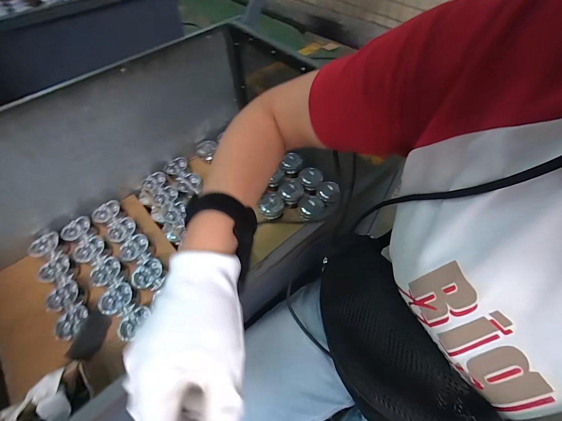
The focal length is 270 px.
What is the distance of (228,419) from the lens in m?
0.169

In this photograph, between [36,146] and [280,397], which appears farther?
[36,146]

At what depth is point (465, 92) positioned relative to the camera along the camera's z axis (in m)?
0.159

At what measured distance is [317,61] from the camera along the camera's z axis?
181.7cm

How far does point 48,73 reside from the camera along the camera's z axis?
1.240 meters

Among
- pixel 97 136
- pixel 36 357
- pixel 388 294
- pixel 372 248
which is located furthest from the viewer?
pixel 97 136

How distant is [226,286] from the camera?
0.651 ft

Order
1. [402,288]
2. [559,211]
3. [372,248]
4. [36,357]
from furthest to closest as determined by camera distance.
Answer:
1. [36,357]
2. [372,248]
3. [402,288]
4. [559,211]

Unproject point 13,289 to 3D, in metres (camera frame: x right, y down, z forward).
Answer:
(-0.734, 0.218, 0.741)

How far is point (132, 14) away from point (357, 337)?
1.615m

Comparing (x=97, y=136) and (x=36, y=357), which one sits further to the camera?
(x=97, y=136)

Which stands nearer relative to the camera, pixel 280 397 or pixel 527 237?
pixel 527 237

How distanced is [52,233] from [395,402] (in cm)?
101.9

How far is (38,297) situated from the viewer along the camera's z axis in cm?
74.0

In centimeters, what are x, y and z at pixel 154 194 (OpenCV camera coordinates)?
(-43.3, -5.3, 92.6)

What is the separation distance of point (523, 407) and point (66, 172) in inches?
39.94

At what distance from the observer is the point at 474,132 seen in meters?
0.167

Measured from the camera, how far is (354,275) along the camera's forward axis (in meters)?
0.309

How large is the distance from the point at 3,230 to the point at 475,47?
43.74 inches

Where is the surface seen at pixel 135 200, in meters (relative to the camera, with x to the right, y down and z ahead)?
(-0.519, -0.037, 0.958)

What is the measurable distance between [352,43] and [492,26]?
234.9 centimetres

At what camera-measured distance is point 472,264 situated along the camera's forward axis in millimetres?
179

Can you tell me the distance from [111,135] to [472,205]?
3.060 ft
